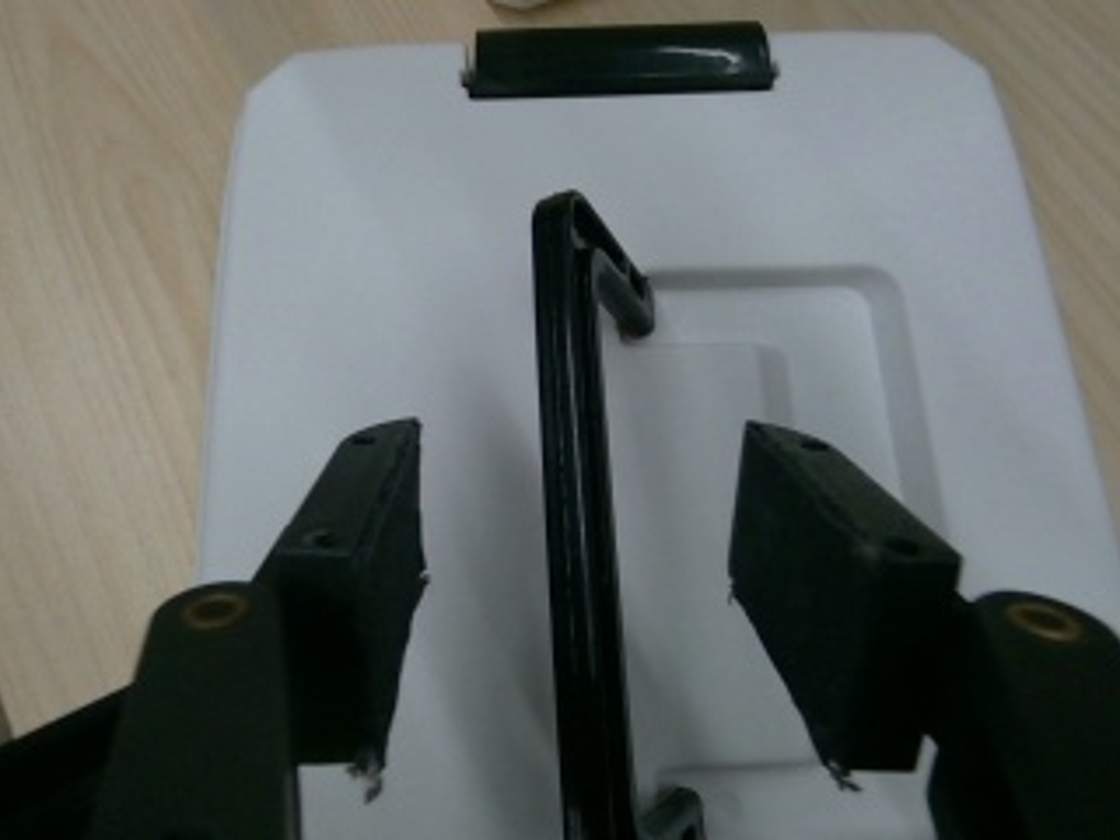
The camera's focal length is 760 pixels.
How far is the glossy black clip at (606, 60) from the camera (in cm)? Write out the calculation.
Actual size ≈ 6.8 cm
Edge pixels: (470, 65), (767, 56)
Apparent size = √((767 − 470)² + (65 − 56)²) = 297 px
Distance = focal length × actual size ÷ apparent size = 760 × 6.8 ÷ 297 = 17.4 cm
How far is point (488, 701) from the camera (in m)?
0.144
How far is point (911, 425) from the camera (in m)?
0.158
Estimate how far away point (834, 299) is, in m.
0.167
